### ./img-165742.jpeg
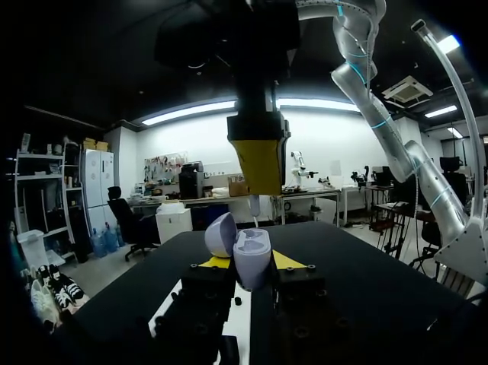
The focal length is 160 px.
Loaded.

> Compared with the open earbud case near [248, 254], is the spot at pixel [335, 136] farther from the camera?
yes
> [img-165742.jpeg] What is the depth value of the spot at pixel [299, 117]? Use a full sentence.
The spot at pixel [299, 117] sits 3.13 meters from the camera.
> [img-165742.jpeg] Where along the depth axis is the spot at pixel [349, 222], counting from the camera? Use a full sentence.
From where the picture was taken, the spot at pixel [349, 222] is about 2.94 meters away.
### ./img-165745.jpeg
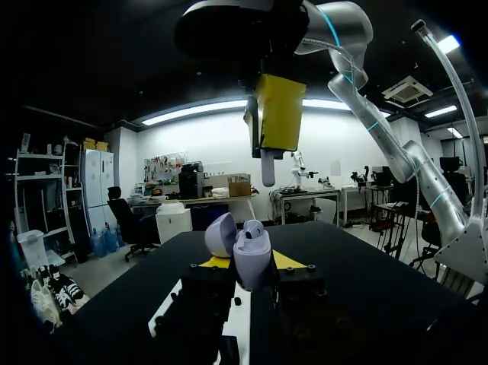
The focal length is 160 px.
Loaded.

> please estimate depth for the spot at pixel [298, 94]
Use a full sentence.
From where the picture was taken, the spot at pixel [298, 94] is about 0.07 meters away.
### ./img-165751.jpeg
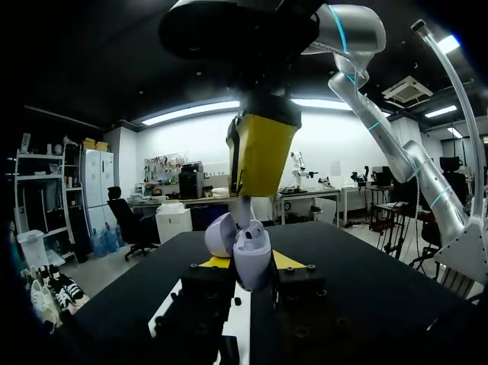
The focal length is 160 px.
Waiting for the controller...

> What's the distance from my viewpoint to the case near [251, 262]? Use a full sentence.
The case near [251, 262] sits 0.10 meters from the camera.
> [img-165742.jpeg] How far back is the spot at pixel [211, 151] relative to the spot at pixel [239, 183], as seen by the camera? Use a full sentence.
The difference in camera distance, the spot at pixel [211, 151] minus the spot at pixel [239, 183], is 0.63 meters.
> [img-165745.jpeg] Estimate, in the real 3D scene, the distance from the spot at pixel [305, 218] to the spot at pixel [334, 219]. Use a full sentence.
A straight line from the spot at pixel [305, 218] to the spot at pixel [334, 219] would be 0.56 meters long.
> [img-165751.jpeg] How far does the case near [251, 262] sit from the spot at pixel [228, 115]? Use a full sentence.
The distance separating the spot at pixel [228, 115] and the case near [251, 262] is roughly 3.51 meters.
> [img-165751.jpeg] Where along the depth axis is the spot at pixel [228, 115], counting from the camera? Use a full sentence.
The distance between the lens and the spot at pixel [228, 115] is 3.13 meters.
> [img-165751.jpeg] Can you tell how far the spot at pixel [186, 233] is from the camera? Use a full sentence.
The z-distance from the camera to the spot at pixel [186, 233] is 0.68 meters.
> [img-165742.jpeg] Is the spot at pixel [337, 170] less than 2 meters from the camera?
no
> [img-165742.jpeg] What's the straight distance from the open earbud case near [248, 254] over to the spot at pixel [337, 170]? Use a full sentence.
Taking depth into account, the open earbud case near [248, 254] and the spot at pixel [337, 170] are 2.96 meters apart.
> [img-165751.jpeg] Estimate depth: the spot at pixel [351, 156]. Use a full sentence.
The spot at pixel [351, 156] lies at roughly 3.11 meters from the camera.
